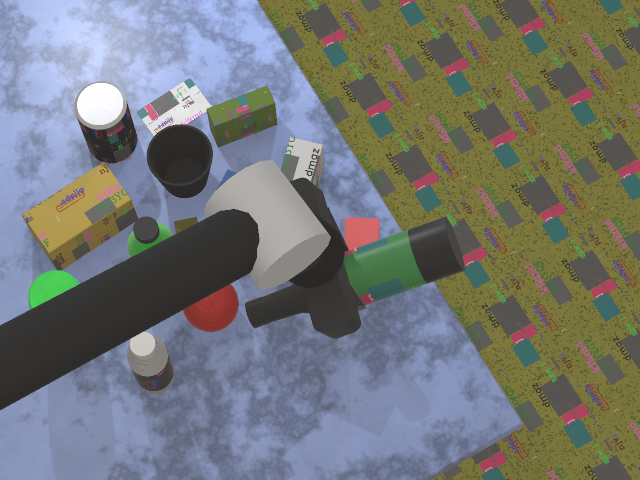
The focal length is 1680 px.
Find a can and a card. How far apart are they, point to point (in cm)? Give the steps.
Can: pixel (106, 122), depth: about 209.3 cm
Card: pixel (174, 107), depth: about 223.1 cm
Gap across the image: about 7.9 cm
Depth gap = 223.1 - 209.3 = 13.8 cm
Distance = sqrt(gap across the image^2 + depth gap^2) = sqrt(7.9^2 + 13.8^2) = 15.9 cm
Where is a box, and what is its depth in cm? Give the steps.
Location: (242, 116)
Edges: (210, 128), (274, 104)
Size in pixels = sqrt((274 - 210)^2 + (128 - 104)^2) = 68 px
Real size: about 8.9 cm
Depth = focal length * real size / size in pixels = 1680 * 8.9 / 68 = 219.9 cm
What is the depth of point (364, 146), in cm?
323.5
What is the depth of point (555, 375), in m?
3.079
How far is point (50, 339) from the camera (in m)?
1.345
